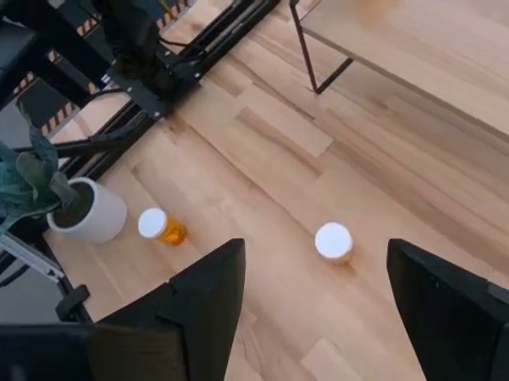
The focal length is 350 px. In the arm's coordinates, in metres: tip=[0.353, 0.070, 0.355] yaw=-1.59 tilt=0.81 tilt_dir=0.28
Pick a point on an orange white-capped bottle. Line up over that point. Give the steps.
Orange white-capped bottle: at (159, 228)
Going straight down, the gripper lands at: (382, 317)
Error right in the image ~ -0.288 m
Error up in the image ~ 0.119 m
Image right, in the arm's axes = (cos(yaw), sin(yaw)) = (cos(-1.59), sin(-1.59)) = (-0.019, -1.000)
Image up, in the arm's axes = (-sin(yaw), cos(yaw)) = (1.000, -0.019)
Move = error right * image right + error up * image up = -0.288 * (-0.019, -1.000) + 0.119 * (1.000, -0.019) = (0.124, 0.286) m
Goal = tip + move = (0.353, 0.070) + (0.124, 0.286) = (0.477, 0.356) m
Length of the move = sqrt(0.124**2 + 0.286**2) = 0.312 m
Lined up to begin with (within 0.02 m)? 0.312 >= 0.02, so no
